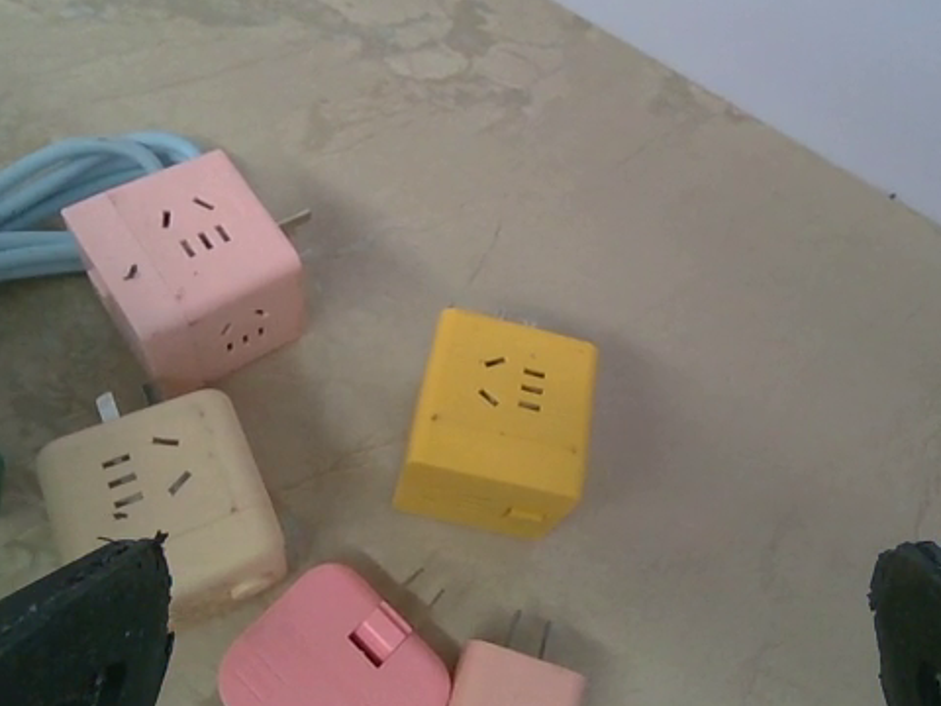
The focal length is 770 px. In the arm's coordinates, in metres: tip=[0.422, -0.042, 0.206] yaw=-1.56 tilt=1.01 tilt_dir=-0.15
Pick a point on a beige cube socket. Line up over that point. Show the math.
Beige cube socket: at (167, 467)
Spot straight below the gripper: (377, 698)
Gap right in the image ≈ -0.070 m
Gap up in the image ≈ 0.057 m
Image right, in the arm's axes = (cos(yaw), sin(yaw)) = (cos(-1.56), sin(-1.56)) = (0.011, -1.000)
Image up, in the arm's axes = (-sin(yaw), cos(yaw)) = (1.000, 0.011)
Move = gap right × image right + gap up × image up = -0.070 × (0.011, -1.000) + 0.057 × (1.000, 0.011) = (0.056, 0.071) m
Target = tip + move = (0.422, -0.042) + (0.056, 0.071) = (0.478, 0.029) m
Length of the move = √(0.056² + 0.071²) = 0.090 m
Already lined up (within 0.02 m)? 0.090 ≥ 0.02, so no
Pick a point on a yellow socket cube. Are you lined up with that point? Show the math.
Yellow socket cube: at (502, 422)
Spot straight below the gripper: (377, 698)
Gap right in the image ≈ 0.029 m
Gap up in the image ≈ 0.081 m
Image right, in the arm's axes = (cos(yaw), sin(yaw)) = (cos(-1.56), sin(-1.56)) = (0.011, -1.000)
Image up, in the arm's axes = (-sin(yaw), cos(yaw)) = (1.000, 0.011)
Move = gap right × image right + gap up × image up = 0.029 × (0.011, -1.000) + 0.081 × (1.000, 0.011) = (0.081, -0.028) m
Target = tip + move = (0.422, -0.042) + (0.081, -0.028) = (0.503, -0.070) m
Length of the move = √(0.081² + (-0.028)²) = 0.086 m
Lined up (within 0.02 m)? 0.086 ≥ 0.02, so no
